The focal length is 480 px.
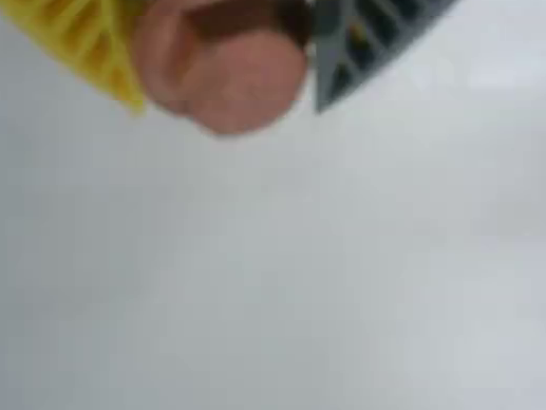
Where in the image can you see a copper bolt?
(222, 48)

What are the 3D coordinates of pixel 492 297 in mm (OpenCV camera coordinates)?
(74, 31, 161)

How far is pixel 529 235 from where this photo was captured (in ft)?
0.518

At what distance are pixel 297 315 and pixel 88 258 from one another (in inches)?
3.22

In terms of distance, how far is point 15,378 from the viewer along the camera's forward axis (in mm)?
190

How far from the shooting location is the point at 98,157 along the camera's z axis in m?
0.179

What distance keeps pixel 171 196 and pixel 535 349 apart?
137 millimetres

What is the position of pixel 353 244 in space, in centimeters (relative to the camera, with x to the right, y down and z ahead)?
(2.8, 1.4, 16.7)

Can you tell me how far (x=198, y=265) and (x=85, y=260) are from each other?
44 mm

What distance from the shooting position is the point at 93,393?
0.609 ft

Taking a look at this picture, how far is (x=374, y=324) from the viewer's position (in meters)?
0.167

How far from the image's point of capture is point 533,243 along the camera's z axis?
158 millimetres

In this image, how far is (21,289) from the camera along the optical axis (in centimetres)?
18.7

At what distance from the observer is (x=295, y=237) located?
170mm

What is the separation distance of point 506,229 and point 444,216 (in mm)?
20
